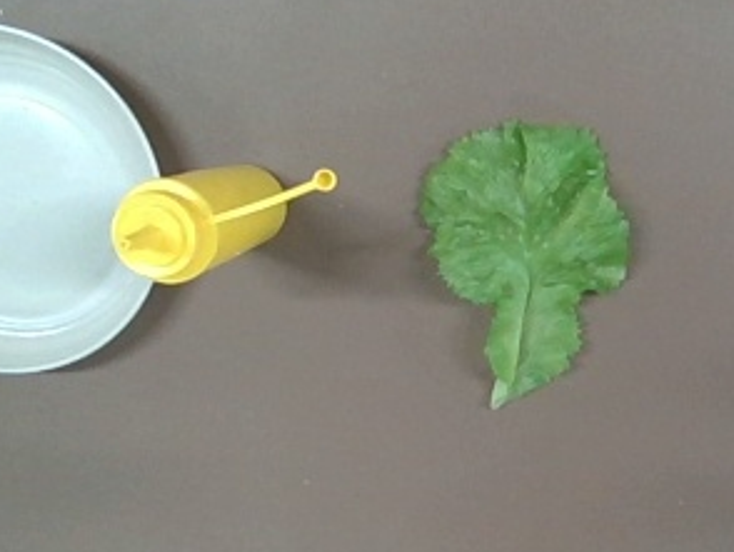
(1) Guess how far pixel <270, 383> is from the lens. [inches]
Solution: 24.1in
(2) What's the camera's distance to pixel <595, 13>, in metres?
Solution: 0.543m
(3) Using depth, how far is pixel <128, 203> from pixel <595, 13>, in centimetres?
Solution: 27.7cm
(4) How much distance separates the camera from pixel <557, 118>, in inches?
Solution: 21.9in
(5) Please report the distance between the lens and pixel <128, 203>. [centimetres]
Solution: 44.5cm
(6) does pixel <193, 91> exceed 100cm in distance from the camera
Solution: No
